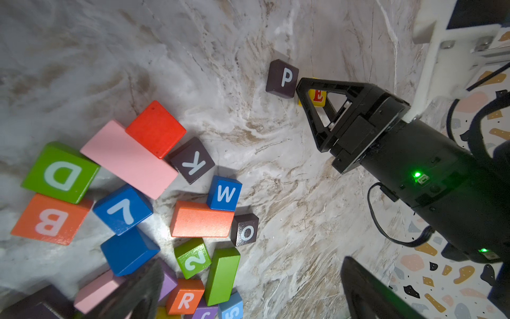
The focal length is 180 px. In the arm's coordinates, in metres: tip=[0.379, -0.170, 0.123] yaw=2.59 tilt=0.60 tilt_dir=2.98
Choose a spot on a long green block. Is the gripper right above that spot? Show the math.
Long green block: at (227, 256)
Going straight down, the gripper lands at: (195, 194)
Gap right in the picture ≈ 0.027 m
Gap up in the picture ≈ -0.073 m
Picture right, in the arm's axes = (cos(yaw), sin(yaw)) = (cos(2.59), sin(2.59)) = (-0.852, 0.524)
Picture up, in the arm's axes = (-sin(yaw), cos(yaw)) = (-0.524, -0.852)
Move = gap right · picture right + gap up · picture up = 0.027 · (-0.852, 0.524) + (-0.073) · (-0.524, -0.852) = (0.015, 0.076) m
New position = tip + move = (0.379, -0.170) + (0.015, 0.076) = (0.394, -0.094) m
Length of the move = √(0.015² + 0.076²) = 0.077 m
Lined up (within 0.02 m)? 0.077 ≥ 0.02, so no
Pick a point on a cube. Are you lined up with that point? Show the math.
Cube: at (192, 255)
Going straight down, the gripper lands at: (195, 194)
Gap right in the picture ≈ -0.011 m
Gap up in the picture ≈ -0.054 m
Picture right, in the arm's axes = (cos(yaw), sin(yaw)) = (cos(2.59), sin(2.59)) = (-0.852, 0.524)
Picture up, in the arm's axes = (-sin(yaw), cos(yaw)) = (-0.524, -0.852)
Move = gap right · picture right + gap up · picture up = -0.011 · (-0.852, 0.524) + (-0.054) · (-0.524, -0.852) = (0.038, 0.040) m
New position = tip + move = (0.379, -0.170) + (0.038, 0.040) = (0.417, -0.130) m
Length of the move = √(0.038² + 0.040²) = 0.055 m
Lined up (within 0.02 m)? 0.055 ≥ 0.02, so no
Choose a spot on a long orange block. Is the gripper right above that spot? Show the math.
Long orange block: at (195, 221)
Going straight down, the gripper lands at: (195, 194)
Gap right in the picture ≈ -0.005 m
Gap up in the picture ≈ -0.020 m
Picture right, in the arm's axes = (cos(yaw), sin(yaw)) = (cos(2.59), sin(2.59)) = (-0.852, 0.524)
Picture up, in the arm's axes = (-sin(yaw), cos(yaw)) = (-0.524, -0.852)
Move = gap right · picture right + gap up · picture up = -0.005 · (-0.852, 0.524) + (-0.020) · (-0.524, -0.852) = (0.015, 0.014) m
New position = tip + move = (0.379, -0.170) + (0.015, 0.014) = (0.394, -0.156) m
Length of the move = √(0.015² + 0.014²) = 0.021 m
Lined up (within 0.02 m)? 0.021 ≥ 0.02, so no
